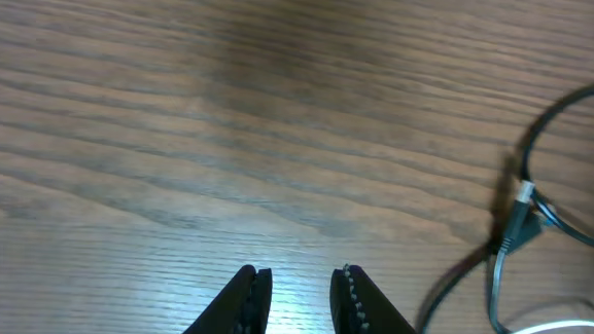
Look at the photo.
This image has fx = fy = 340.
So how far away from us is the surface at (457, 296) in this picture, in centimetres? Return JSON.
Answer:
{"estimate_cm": 20.5}
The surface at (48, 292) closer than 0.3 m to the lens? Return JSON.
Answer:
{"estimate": true}
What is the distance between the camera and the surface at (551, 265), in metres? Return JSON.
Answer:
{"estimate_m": 0.211}
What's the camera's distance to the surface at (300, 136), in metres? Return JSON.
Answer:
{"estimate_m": 0.184}
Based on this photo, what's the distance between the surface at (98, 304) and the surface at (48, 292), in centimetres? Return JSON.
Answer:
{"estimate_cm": 2.5}
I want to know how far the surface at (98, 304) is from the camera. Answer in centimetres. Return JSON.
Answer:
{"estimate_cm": 18.0}
